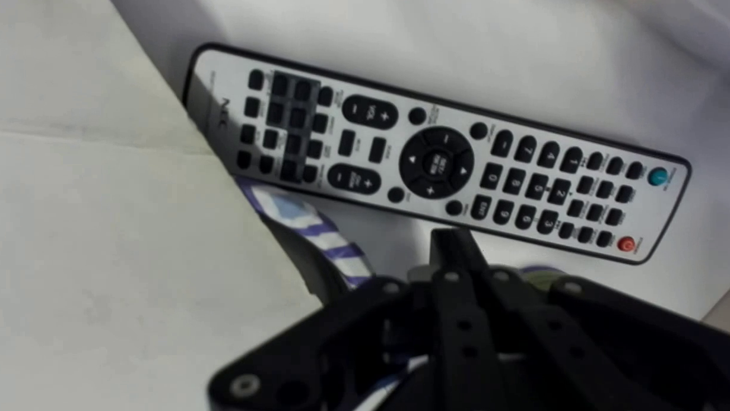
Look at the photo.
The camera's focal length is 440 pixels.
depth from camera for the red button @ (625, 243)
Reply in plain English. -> Maybe 18.8 cm.
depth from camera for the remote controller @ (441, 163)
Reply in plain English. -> It's roughly 17.7 cm from the lens.
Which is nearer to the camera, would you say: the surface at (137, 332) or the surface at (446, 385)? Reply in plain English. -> The surface at (446, 385) is closest.
